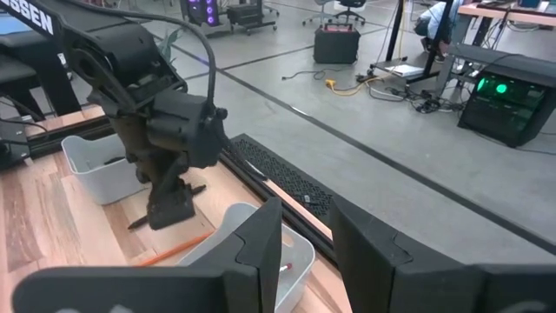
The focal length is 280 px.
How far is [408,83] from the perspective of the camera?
2940 millimetres

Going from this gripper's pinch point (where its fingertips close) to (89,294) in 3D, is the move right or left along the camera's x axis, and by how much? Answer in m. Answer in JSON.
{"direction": "left", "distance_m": 0.035}

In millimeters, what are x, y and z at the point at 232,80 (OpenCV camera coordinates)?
(-520, -871, 3172)

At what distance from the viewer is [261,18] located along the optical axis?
482.8 centimetres

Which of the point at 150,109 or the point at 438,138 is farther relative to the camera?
the point at 438,138

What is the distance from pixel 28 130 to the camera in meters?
0.651

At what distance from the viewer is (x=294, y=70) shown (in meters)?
3.397

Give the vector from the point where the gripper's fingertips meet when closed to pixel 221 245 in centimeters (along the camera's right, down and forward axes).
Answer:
(-2.4, 0.3, -4.1)

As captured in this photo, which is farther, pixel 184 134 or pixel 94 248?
pixel 94 248

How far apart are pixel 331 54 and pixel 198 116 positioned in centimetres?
352.6

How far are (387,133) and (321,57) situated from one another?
5.452 feet

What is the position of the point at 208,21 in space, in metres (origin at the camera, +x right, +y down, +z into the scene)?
(-1.119, -2.164, 4.453)

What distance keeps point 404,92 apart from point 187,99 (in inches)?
118.74

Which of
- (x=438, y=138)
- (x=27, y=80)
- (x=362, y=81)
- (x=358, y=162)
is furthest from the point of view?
(x=362, y=81)

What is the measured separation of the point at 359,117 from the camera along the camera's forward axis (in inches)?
98.16

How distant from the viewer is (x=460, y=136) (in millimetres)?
2263

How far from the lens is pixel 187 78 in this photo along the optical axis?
3.208 m

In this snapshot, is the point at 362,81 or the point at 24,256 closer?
the point at 24,256

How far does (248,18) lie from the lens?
467.3cm

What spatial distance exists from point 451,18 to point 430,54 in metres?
0.353

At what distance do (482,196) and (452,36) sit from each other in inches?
60.37

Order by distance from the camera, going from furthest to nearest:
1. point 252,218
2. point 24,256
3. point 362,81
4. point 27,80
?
point 362,81 > point 27,80 > point 24,256 > point 252,218

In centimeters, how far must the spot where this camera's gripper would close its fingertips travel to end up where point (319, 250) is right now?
33.7

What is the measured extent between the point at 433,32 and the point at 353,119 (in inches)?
57.63

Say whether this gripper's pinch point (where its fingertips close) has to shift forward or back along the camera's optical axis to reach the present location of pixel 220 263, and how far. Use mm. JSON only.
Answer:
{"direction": "back", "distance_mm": 49}

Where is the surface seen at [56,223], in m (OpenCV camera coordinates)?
(-0.362, 0.107, 0.456)

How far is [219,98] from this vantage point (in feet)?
9.171
